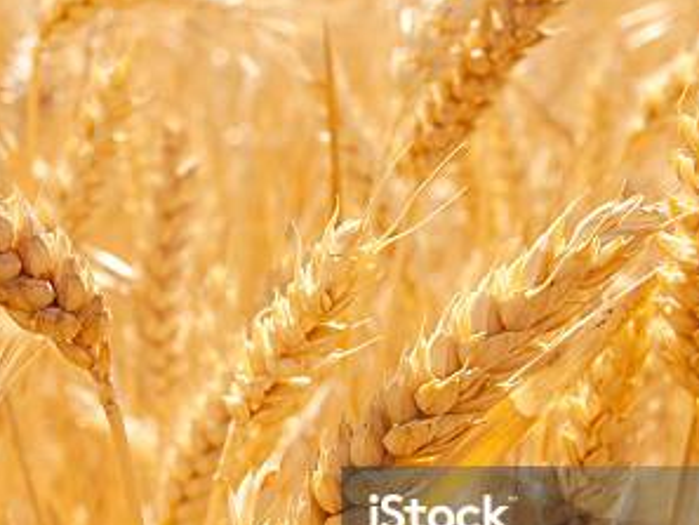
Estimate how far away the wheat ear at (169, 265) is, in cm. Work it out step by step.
Edge pixels: (177, 122), (149, 410)
Real span ~ 6.4 cm
Span in the image = sqrt((177 - 149)**2 + (410 - 122)**2) = 289 px
Focal length ~ 3340 px
Distance from the camera = focal length * real span / span in the image = 3340 * 6.4 / 289 = 74.0 cm
